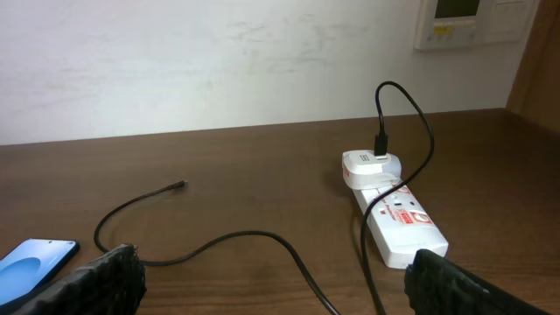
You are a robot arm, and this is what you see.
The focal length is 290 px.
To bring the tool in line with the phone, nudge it left.
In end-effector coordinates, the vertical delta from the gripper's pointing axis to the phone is 16.3 centimeters down.
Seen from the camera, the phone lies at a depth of 30.5 centimeters.
